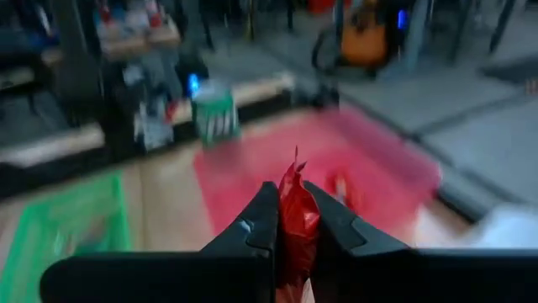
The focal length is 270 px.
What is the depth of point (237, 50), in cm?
379.0
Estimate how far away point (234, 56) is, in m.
3.570
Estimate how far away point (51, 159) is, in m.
0.466
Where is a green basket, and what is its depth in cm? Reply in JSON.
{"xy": [73, 223], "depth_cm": 35.5}
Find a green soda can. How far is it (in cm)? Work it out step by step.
Position in the image: (213, 106)
Edges: (192, 118), (234, 105)
Size in pixels = sqrt((234 - 192)^2 + (118 - 105)^2) = 44 px
True size: about 6.2 cm
Depth = focal length * true size / size in pixels = 270 * 6.2 / 44 = 38.0 cm
